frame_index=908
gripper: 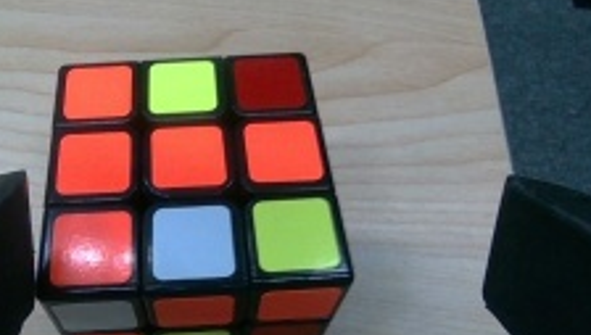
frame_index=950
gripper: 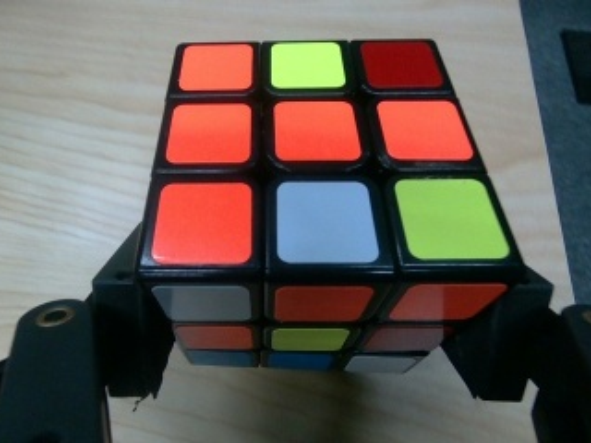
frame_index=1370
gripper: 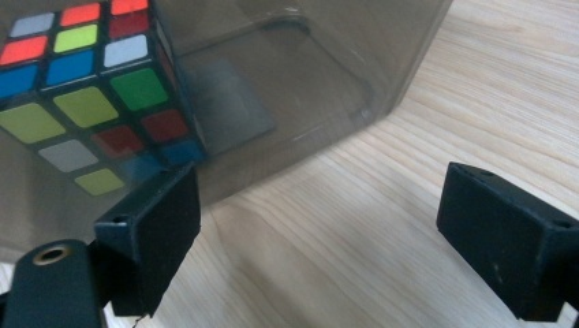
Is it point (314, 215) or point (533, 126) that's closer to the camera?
point (314, 215)
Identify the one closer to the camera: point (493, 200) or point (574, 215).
point (493, 200)
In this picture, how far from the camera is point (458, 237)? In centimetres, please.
8.5 centimetres
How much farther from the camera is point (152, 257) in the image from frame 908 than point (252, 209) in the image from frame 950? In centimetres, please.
3.2 centimetres
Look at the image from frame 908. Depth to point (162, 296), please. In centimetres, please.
9.7 centimetres
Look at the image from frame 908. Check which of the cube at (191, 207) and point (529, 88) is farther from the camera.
point (529, 88)
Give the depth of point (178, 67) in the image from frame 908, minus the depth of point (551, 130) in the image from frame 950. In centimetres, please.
-93.7 centimetres
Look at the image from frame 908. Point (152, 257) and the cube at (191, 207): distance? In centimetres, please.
1.2 centimetres
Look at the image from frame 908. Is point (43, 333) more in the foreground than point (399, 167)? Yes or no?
yes
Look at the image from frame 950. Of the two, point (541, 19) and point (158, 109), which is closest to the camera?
point (158, 109)
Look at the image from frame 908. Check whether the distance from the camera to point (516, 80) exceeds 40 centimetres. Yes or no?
yes
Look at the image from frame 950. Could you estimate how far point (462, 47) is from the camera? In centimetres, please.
21.3 centimetres
